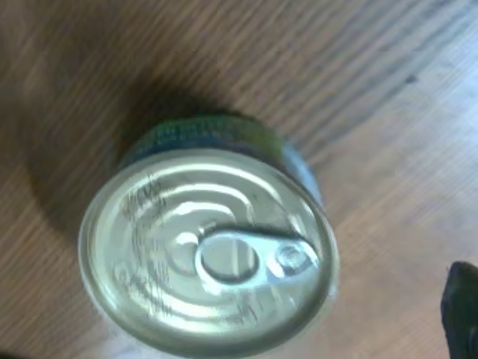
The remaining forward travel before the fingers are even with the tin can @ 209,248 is 1.3 inches.
